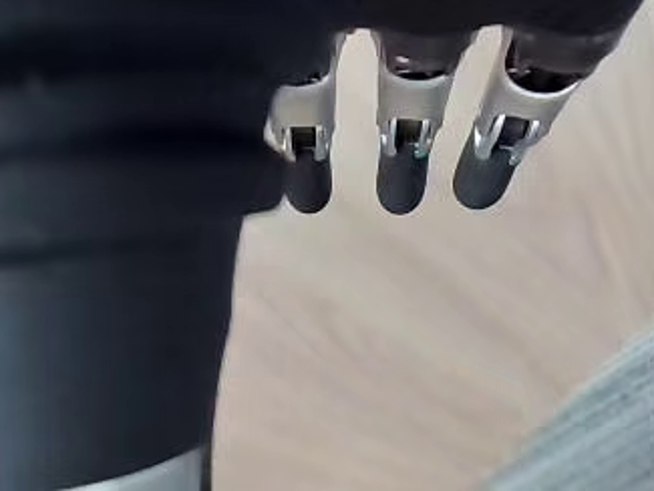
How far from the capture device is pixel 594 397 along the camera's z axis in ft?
2.14

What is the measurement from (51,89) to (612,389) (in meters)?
0.70

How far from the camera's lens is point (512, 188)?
0.43m

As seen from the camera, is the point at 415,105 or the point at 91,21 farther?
the point at 415,105

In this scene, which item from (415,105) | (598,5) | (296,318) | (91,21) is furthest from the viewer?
(296,318)

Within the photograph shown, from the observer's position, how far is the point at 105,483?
2.45 inches

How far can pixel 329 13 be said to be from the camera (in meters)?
0.07

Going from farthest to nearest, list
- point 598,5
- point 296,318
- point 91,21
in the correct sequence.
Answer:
point 296,318
point 598,5
point 91,21

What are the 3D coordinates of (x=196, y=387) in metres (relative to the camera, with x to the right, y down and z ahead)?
(-0.015, 0.016, 0.067)

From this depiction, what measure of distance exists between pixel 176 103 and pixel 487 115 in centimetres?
10.6

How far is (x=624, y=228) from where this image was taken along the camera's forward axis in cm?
50.2

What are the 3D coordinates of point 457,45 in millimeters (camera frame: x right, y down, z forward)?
(25, -38, 127)

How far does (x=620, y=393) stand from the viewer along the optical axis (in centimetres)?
63.8

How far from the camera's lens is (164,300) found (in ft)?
0.20

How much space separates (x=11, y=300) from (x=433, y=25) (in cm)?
6.3

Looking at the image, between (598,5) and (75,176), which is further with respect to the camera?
(598,5)

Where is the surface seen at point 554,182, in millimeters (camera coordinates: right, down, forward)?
(159, -43, 446)

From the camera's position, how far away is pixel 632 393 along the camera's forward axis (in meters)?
0.63

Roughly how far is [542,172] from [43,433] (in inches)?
16.57

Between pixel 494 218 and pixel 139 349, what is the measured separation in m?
0.40

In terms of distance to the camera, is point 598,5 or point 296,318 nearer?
point 598,5

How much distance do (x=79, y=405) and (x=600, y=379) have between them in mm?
695

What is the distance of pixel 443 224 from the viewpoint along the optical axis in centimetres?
42.3
